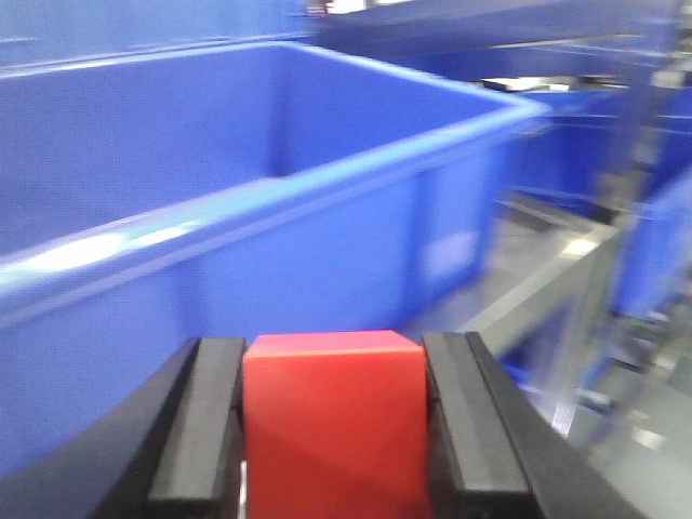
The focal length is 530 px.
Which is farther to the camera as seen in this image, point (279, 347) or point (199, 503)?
point (279, 347)

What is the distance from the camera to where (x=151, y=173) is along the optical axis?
1.889 feet

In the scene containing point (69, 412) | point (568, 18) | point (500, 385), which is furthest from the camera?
point (568, 18)

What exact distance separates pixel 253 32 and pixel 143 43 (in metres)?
0.147

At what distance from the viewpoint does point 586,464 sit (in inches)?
2.81

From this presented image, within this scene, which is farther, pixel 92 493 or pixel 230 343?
pixel 230 343

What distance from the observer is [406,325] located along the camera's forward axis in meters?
0.415

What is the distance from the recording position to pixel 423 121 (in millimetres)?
502

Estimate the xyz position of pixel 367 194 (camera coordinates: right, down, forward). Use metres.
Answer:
(0.021, -0.025, 0.322)

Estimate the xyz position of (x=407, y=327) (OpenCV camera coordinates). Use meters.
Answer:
(0.057, 0.071, 0.414)

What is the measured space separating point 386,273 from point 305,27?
0.480 meters

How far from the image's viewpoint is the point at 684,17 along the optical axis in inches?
20.28

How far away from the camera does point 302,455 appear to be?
0.097 m

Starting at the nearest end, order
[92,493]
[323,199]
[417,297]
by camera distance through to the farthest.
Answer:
[92,493], [323,199], [417,297]

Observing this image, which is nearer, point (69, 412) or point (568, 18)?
point (69, 412)

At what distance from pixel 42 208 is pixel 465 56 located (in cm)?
52.0

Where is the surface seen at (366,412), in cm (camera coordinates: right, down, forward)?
(0.6, 3.2, 9.6)

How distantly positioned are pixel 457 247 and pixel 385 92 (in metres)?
0.187

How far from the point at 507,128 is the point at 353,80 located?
208 millimetres

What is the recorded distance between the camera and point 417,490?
98 mm

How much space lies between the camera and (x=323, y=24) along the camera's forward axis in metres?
0.753

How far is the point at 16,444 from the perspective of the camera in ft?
0.787

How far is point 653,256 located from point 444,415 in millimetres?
756
